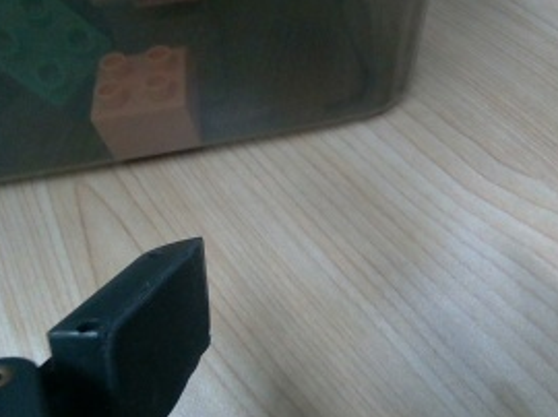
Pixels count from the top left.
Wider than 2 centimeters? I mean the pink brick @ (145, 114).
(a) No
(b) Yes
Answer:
b
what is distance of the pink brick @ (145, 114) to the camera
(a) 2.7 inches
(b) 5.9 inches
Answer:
b
